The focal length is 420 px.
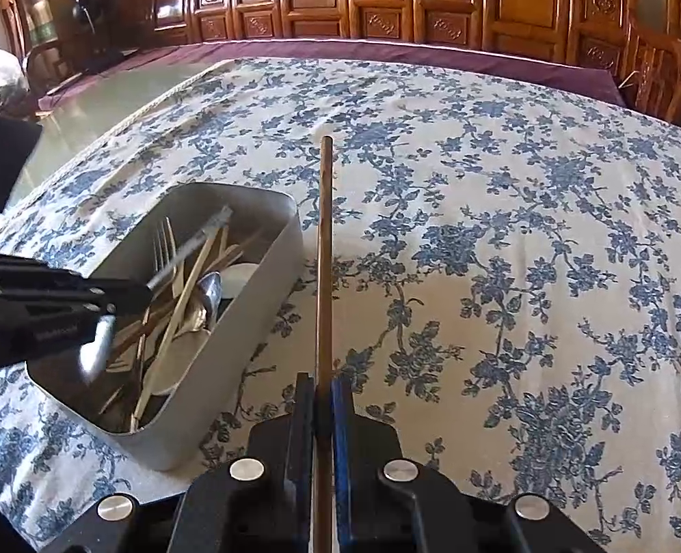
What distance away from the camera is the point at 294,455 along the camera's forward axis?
84mm

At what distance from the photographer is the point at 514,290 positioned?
0.976 feet

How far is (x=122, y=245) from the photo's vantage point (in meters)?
0.29

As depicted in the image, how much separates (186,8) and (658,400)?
1929mm

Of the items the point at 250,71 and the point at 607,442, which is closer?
the point at 607,442

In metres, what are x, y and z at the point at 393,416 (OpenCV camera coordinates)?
(0.032, 0.082, 0.237)

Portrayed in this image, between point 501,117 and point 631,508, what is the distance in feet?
1.58

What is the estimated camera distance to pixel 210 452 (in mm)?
226

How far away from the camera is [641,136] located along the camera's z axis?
0.48m

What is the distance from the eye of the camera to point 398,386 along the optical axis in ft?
0.82

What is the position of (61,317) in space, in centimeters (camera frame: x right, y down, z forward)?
(-12.3, 1.8, 15.7)

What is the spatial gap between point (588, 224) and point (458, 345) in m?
0.20

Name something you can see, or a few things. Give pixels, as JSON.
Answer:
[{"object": "brown chopstick", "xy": [323, 261]}]

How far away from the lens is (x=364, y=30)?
1236 millimetres

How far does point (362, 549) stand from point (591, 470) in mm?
206

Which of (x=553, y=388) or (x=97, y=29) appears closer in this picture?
(x=553, y=388)

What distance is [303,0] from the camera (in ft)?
4.11

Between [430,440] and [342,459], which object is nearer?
[342,459]
